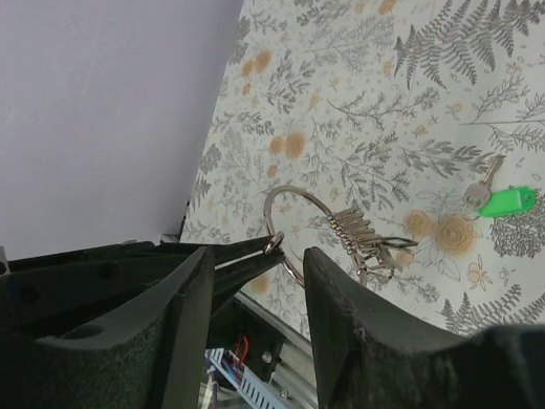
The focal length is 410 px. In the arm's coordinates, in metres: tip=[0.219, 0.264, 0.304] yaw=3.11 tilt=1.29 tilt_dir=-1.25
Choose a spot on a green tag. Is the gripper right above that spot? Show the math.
Green tag: at (510, 201)
Where the gripper would land: (541, 283)
Error right in the picture: about -0.011 m
Error up in the picture: about 0.070 m
Picture right, in the arm's axes = (cos(yaw), sin(yaw)) = (cos(3.11), sin(3.11)) = (-1.000, 0.032)
Picture up, in the arm's axes = (-sin(yaw), cos(yaw)) = (-0.032, -1.000)
Move = error right * picture right + error up * picture up = -0.011 * (-1.000, 0.032) + 0.070 * (-0.032, -1.000) = (0.009, -0.070) m
New position = tip + move = (0.219, 0.264) + (0.009, -0.070) = (0.228, 0.194) m
Length of the move = sqrt(0.009^2 + (-0.070)^2) = 0.071 m
Lined up (within 0.02 m)? 0.071 >= 0.02, so no
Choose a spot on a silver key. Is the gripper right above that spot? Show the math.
Silver key: at (478, 194)
Where the gripper would land: (541, 283)
Error right in the picture: about -0.038 m
Error up in the picture: about 0.082 m
Picture right, in the arm's axes = (cos(yaw), sin(yaw)) = (cos(3.11), sin(3.11)) = (-1.000, 0.032)
Picture up, in the arm's axes = (-sin(yaw), cos(yaw)) = (-0.032, -1.000)
Move = error right * picture right + error up * picture up = -0.038 * (-1.000, 0.032) + 0.082 * (-0.032, -1.000) = (0.035, -0.083) m
New position = tip + move = (0.219, 0.264) + (0.035, -0.083) = (0.254, 0.181) m
Length of the move = sqrt(0.035^2 + (-0.083)^2) = 0.090 m
Lined up (within 0.02 m)? 0.090 >= 0.02, so no
